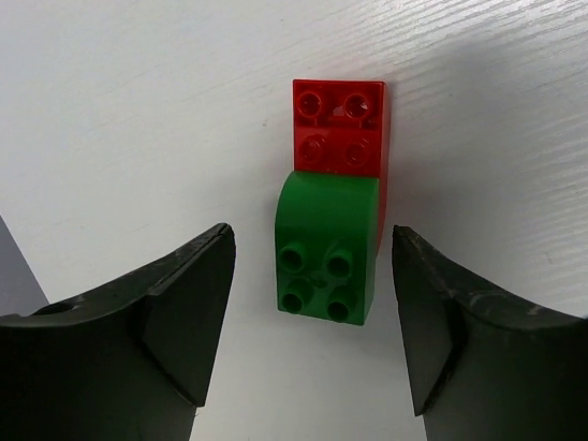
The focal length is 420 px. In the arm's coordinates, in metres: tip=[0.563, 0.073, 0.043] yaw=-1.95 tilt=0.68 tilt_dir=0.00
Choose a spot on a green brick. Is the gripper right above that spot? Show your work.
Green brick: at (326, 218)
Where the gripper would land: (311, 234)
Gap right in the image ≈ 0.010 m
Gap up in the image ≈ 0.012 m
Image right, in the arm's axes = (cos(yaw), sin(yaw)) = (cos(-1.95), sin(-1.95)) = (-0.370, -0.929)
Image up, in the arm's axes = (-sin(yaw), cos(yaw)) = (0.929, -0.370)
Move = gap right * image right + gap up * image up = 0.010 * (-0.370, -0.929) + 0.012 * (0.929, -0.370) = (0.007, -0.014) m
Target = tip + move = (0.563, 0.073) + (0.007, -0.014) = (0.570, 0.059) m
Length of the move = sqrt(0.007^2 + (-0.014)^2) = 0.016 m
Lined up (within 0.02 m)? 0.016 < 0.02, so yes
